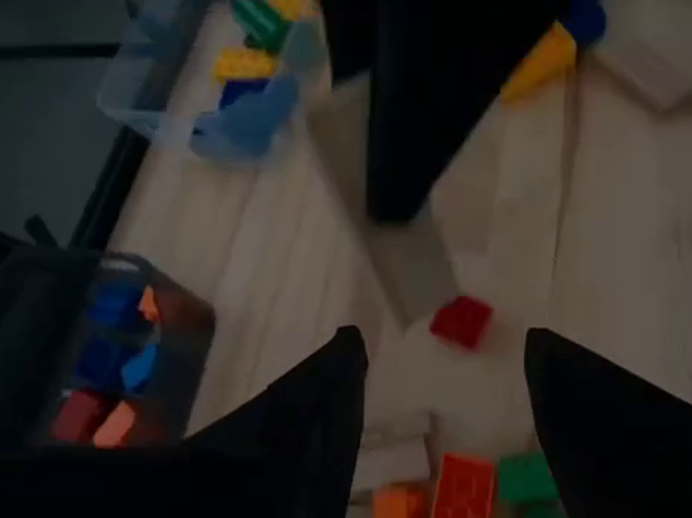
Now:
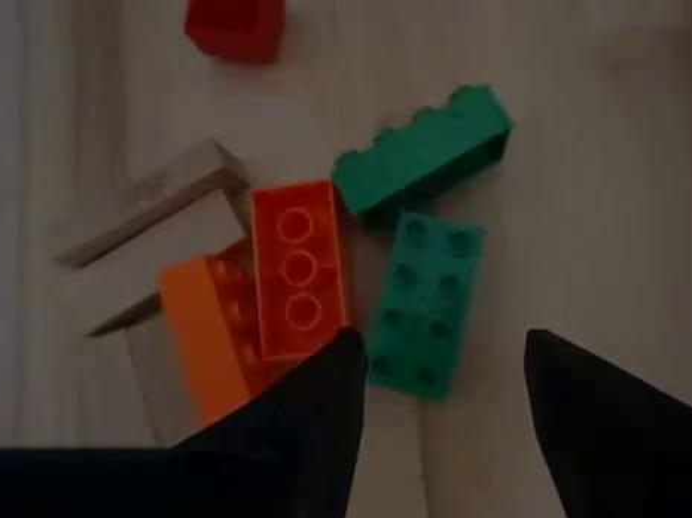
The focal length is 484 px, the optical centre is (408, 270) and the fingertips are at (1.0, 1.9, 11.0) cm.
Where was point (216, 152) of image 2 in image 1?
[428, 420]
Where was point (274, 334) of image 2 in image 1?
out of view
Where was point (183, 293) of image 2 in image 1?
[387, 509]
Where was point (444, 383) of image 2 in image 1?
out of view
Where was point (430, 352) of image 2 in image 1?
out of view
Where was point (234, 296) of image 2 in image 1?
out of view
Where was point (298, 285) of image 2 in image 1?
out of view
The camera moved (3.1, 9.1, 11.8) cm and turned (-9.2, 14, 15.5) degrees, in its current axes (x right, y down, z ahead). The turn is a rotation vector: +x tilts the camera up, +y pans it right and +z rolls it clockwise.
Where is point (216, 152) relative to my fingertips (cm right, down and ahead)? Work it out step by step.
Match in image 1: (428, 420)
Lens distortion: small
With the camera's turn undone = (428, 420) rotated by (9.2, -14, -15.5) degrees = (339, 345)
Disparity in y = 345 − 152 = 193 px
Pixels from centre = 345 − 270 = 75 px
Depth = (focal length × move down − pixels from centre × move ahead) / disparity = (484 × 9.1 − 75 × 11.8) / 193 = (4404.4 − 885) / 193 = 3519.4 / 193 = 18.2 cm
Right of the camera = (x − centre x) × depth / focal length = (216 − 408) × 18.2 / 484 = -7.2 cm
Down from the camera = (y − centre y) × depth / focal length = (152 − 270) × 18.2 / 484 = -4.4 cm
From the fingertips = (right, down, depth) − fingertips = (-7.2, -4.4, 18.2) − (1.0, 1.9, 11.0) = (-8.2, -6.3, 7.2) cm
Would the fingertips close on that exact spot? no
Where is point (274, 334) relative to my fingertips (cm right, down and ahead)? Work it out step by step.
Match in image 1: out of view, so can't triangulate
Estimated depth ≈ 17.2 cm
Right of the camera = (x − centre x) × depth / focal length = (274 − 408) × 17.2 / 484 = -4.8 cm
Down from the camera = (y − centre y) × depth / focal length = (334 − 270) × 17.2 / 484 = 2.3 cm
From the fingertips = (right, down, depth) − fingertips = (-4.8, 2.3, 17.2) − (1.0, 1.9, 11.0) = (-5.8, 0.4, 6.2) cm
Would the fingertips close on that exact spot? no
